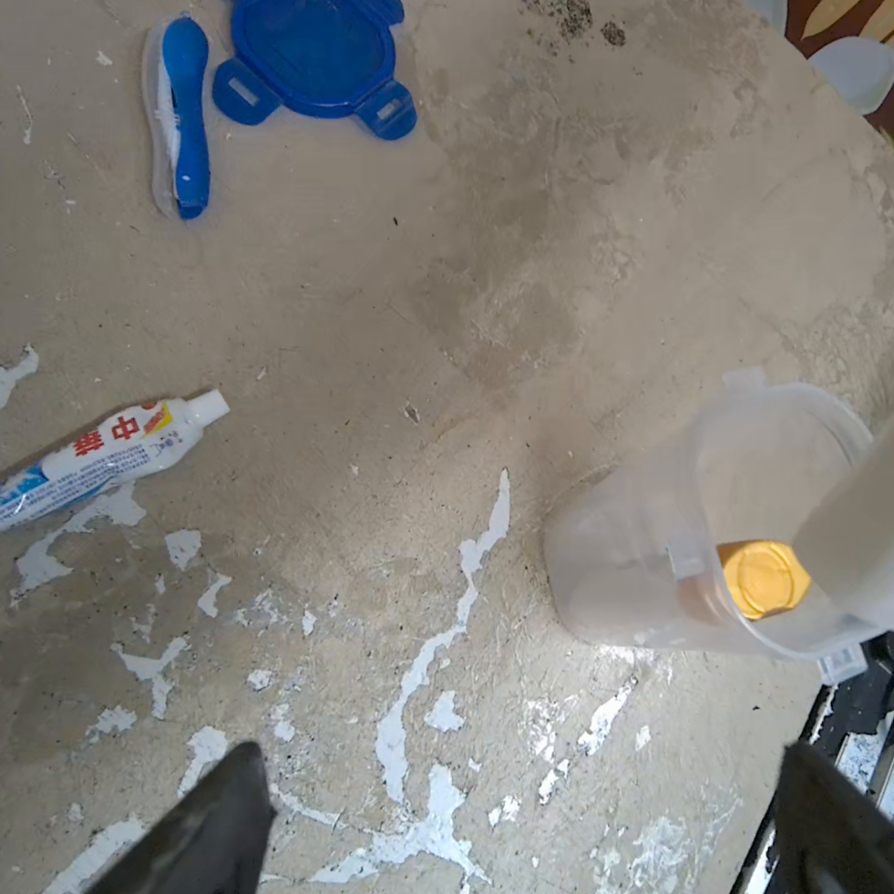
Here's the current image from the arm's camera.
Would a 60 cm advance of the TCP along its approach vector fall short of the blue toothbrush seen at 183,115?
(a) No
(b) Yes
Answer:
(a)
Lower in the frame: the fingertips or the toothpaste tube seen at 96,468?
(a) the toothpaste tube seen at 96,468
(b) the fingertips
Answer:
(b)
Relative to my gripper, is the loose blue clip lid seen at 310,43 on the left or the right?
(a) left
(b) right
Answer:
(a)
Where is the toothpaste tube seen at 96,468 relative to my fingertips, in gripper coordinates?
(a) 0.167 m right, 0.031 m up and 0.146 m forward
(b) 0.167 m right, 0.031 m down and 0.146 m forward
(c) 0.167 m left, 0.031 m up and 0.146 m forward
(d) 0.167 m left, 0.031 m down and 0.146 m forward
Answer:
(d)
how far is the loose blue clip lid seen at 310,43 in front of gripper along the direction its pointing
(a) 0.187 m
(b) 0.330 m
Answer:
(b)
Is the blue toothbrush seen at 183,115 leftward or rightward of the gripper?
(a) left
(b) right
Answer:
(a)
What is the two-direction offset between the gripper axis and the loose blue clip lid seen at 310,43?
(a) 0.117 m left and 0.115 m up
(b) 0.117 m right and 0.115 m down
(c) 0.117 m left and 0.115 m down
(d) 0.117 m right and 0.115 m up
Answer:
(a)
